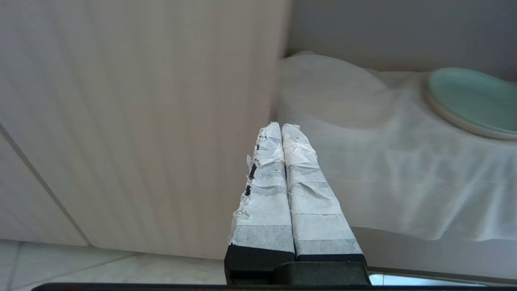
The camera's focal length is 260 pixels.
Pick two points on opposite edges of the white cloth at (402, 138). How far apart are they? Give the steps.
Actual span ≈ 35.9 cm
Edges: (387, 230), (413, 72)
Span in the image = √((413 - 387)² + (230 - 72)²) = 160 px
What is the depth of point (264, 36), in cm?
28.6
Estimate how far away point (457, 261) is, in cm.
73.6
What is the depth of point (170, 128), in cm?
38.2
